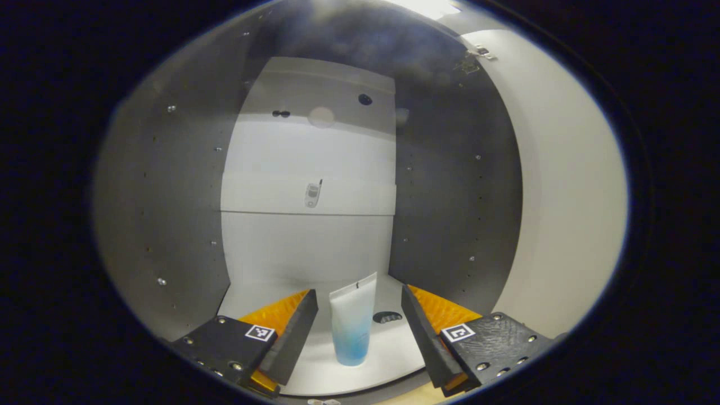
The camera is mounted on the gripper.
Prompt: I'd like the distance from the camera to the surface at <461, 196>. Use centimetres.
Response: 24.3 cm.

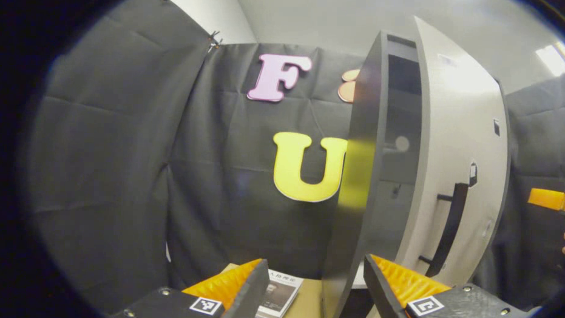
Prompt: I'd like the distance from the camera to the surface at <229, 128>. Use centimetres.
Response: 87.2 cm.

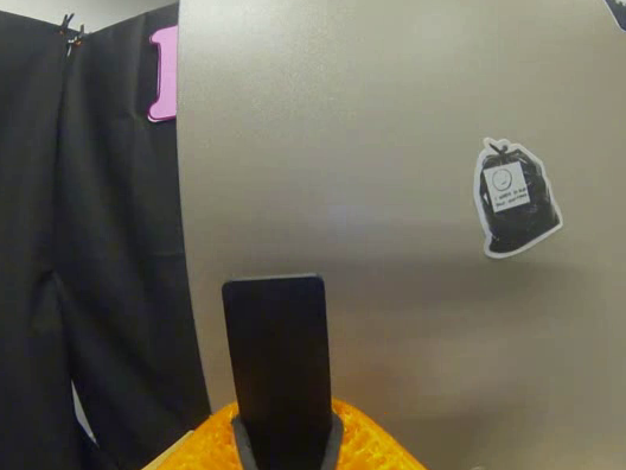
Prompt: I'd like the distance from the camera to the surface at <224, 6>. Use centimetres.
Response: 16.2 cm.

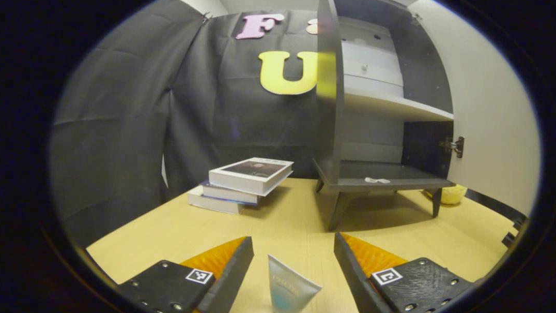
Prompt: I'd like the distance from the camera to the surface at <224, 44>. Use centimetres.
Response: 73.8 cm.

